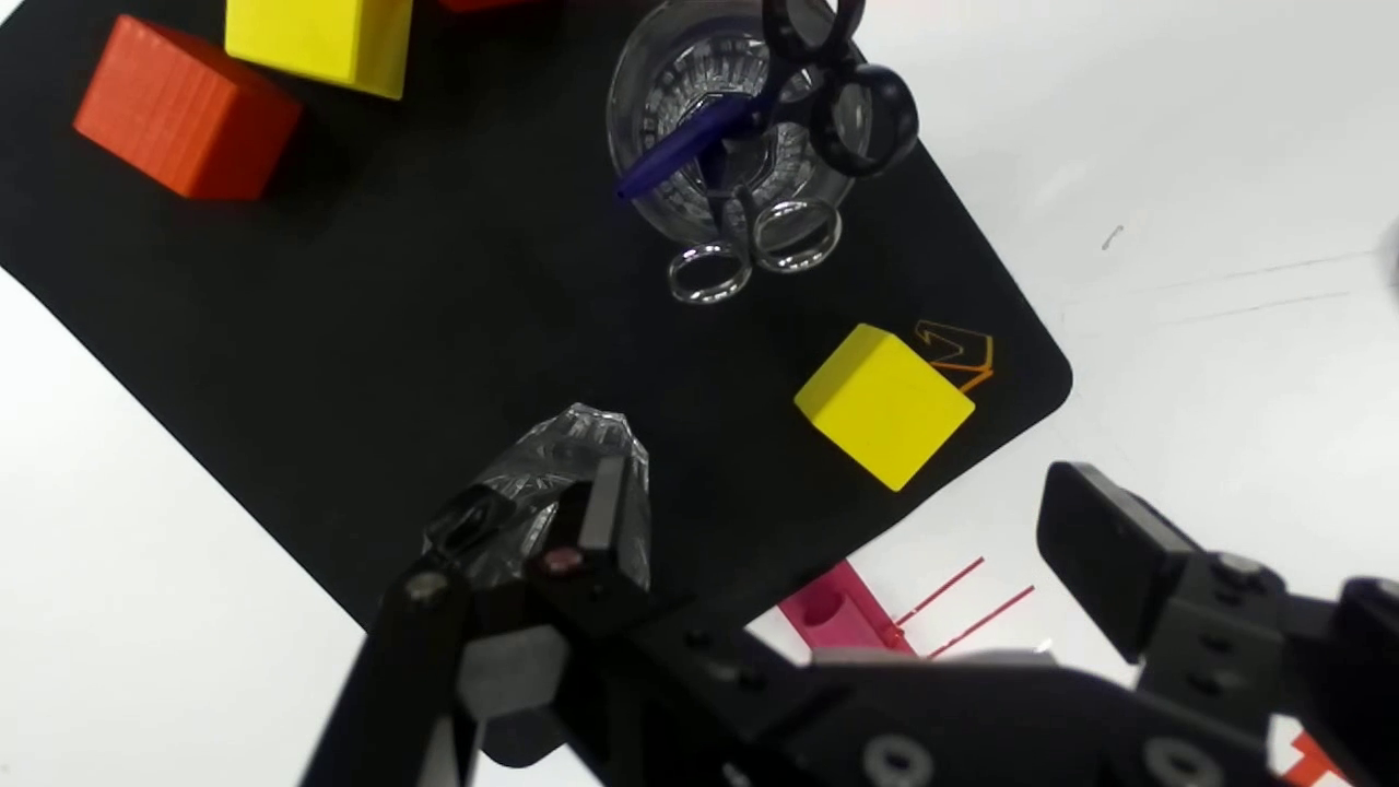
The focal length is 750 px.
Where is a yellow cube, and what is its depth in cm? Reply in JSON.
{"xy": [877, 400], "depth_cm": 31.0}
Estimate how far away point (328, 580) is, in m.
0.395
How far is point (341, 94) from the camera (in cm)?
33.3
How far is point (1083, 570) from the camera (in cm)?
14.1
